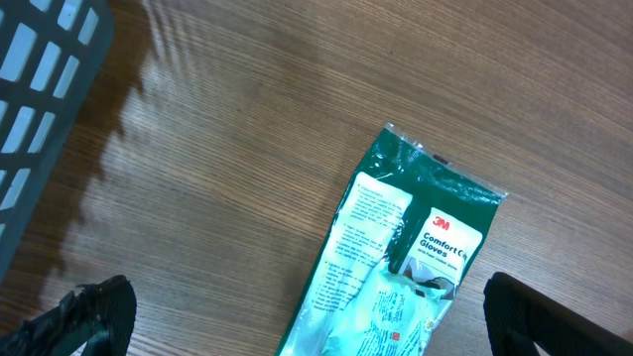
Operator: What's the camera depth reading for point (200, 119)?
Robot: 257 millimetres
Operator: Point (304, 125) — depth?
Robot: 271 millimetres
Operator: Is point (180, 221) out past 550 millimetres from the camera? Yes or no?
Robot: no
